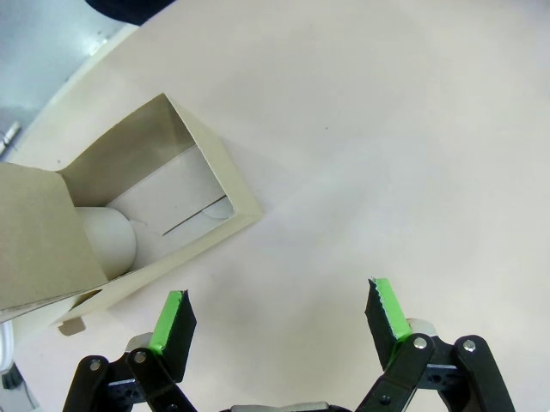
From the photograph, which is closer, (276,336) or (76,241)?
(76,241)

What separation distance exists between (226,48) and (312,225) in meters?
0.179

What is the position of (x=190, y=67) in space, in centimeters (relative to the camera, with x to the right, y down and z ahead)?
(-7.9, -13.4, 26.3)

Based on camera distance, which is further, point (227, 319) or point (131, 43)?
point (131, 43)

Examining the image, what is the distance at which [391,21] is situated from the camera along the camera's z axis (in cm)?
24.0

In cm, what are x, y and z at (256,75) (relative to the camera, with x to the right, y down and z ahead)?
(-1.6, -11.7, 25.3)

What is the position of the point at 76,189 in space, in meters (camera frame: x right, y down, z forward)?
(-0.147, -0.016, 0.199)

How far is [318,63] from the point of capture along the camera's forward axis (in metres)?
0.246

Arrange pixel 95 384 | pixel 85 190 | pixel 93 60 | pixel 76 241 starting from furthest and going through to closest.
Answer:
pixel 93 60
pixel 85 190
pixel 76 241
pixel 95 384

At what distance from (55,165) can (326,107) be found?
0.286 m

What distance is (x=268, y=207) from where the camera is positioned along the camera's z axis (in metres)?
0.243

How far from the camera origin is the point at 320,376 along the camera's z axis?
8.89 inches

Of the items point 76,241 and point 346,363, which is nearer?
point 76,241

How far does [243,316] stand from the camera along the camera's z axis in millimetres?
239

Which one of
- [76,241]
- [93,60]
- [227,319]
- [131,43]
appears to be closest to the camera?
[76,241]

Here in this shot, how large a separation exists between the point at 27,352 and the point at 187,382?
23.6 cm

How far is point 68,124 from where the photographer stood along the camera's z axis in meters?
0.280

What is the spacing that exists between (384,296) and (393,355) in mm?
27

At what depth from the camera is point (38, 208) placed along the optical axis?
0.442ft

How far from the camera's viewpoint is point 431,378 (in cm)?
8.5

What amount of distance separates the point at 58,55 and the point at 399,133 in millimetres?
2092

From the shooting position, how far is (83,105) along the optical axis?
0.914 feet

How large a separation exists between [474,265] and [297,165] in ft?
0.552
